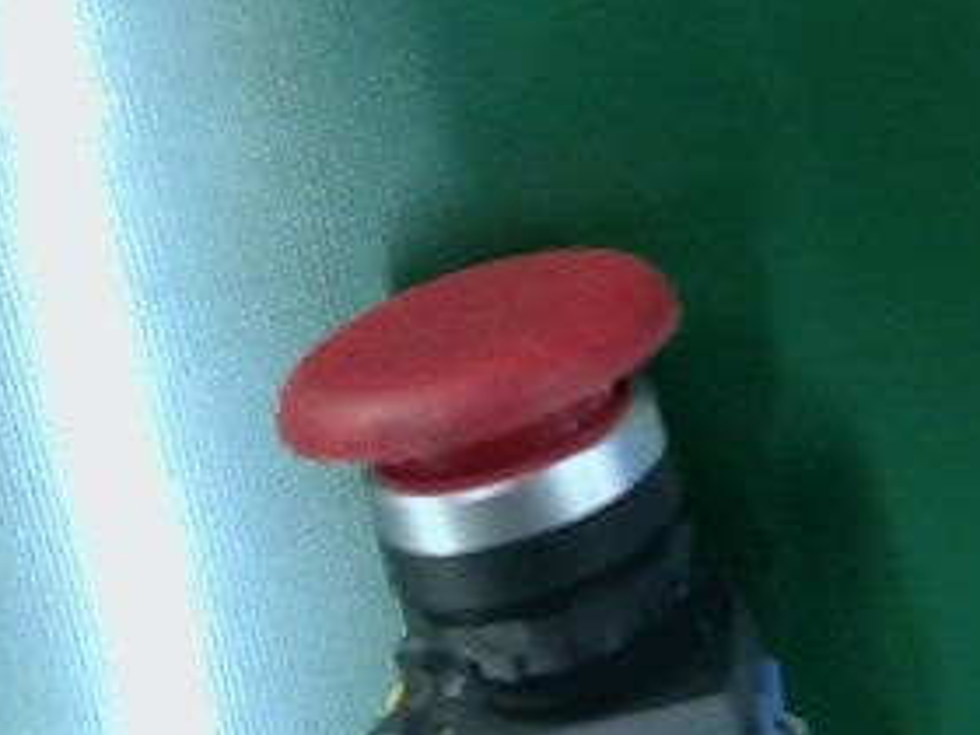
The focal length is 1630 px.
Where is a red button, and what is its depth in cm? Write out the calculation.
Position in the image: (484, 372)
Edge pixels: (280, 430), (677, 317)
Apparent size = √((677 - 280)² + (430 - 317)²) = 413 px
True size ≈ 3.8 cm
Distance = focal length · true size / apparent size = 1630 · 3.8 / 413 = 15.0 cm
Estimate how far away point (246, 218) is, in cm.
17.2
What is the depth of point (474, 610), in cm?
15.2
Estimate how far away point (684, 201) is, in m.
0.171
